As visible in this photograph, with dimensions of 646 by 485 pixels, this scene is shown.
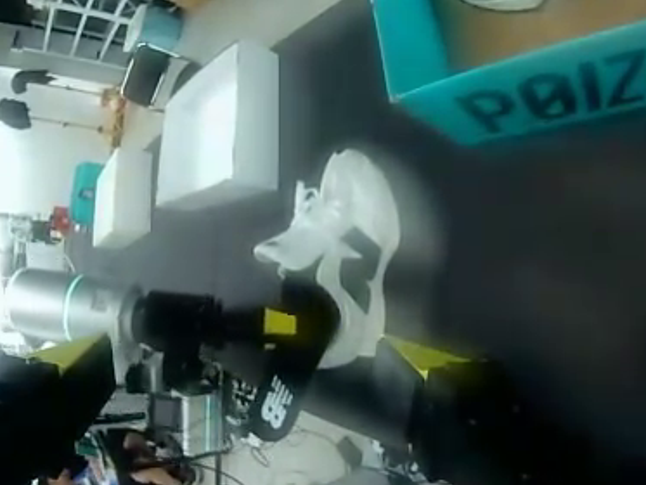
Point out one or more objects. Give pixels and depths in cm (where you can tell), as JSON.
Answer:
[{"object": "shoebox", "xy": [587, 84]}, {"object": "table", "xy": [520, 257], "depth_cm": 36.0}]

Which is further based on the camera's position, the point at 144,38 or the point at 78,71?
the point at 78,71

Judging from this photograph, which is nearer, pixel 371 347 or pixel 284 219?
pixel 371 347

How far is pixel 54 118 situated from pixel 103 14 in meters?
1.51

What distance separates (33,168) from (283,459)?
162.54 inches

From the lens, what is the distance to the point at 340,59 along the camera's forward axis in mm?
556

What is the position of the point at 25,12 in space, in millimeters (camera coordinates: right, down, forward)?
(-3903, -3111, 2962)

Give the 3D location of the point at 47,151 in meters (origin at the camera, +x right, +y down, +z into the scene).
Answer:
(-3.305, -1.065, 3.412)

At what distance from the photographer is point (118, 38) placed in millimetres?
3678

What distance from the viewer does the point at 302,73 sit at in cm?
62.6

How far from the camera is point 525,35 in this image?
332mm

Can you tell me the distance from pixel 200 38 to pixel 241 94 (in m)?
2.79

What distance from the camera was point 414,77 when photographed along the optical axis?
1.094 ft

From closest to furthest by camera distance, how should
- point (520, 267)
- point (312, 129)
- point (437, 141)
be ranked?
1. point (520, 267)
2. point (437, 141)
3. point (312, 129)

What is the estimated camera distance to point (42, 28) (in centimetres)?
322.7

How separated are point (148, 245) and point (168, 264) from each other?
21.9 cm

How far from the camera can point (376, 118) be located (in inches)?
19.90

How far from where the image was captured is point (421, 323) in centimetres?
44.4
